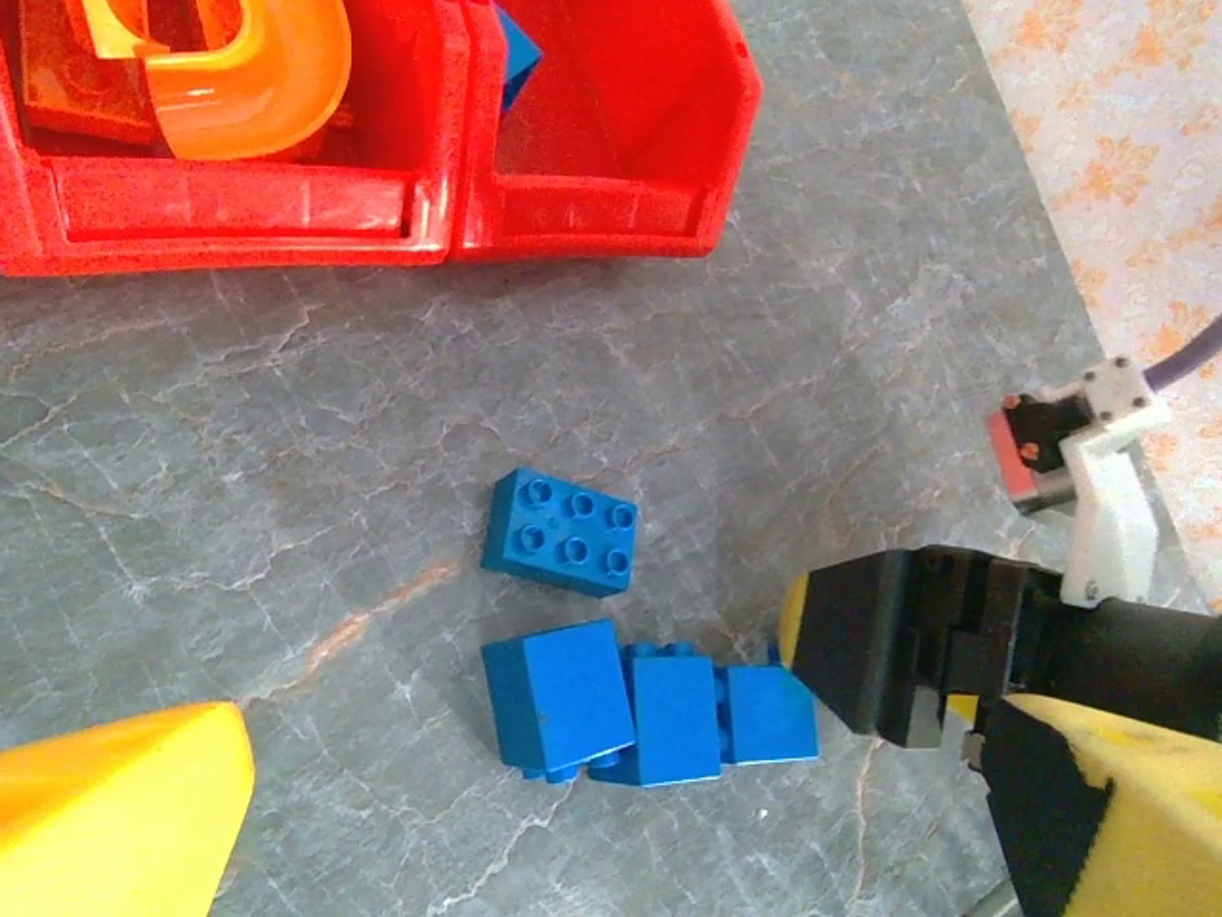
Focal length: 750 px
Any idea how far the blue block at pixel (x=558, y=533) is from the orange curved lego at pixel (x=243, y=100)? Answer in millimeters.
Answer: 162
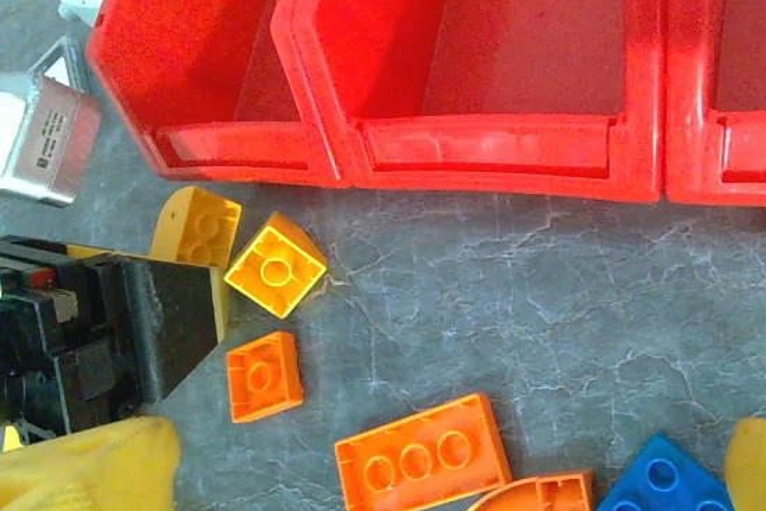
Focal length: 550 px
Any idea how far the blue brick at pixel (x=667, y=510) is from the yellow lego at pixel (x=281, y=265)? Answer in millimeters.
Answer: 180
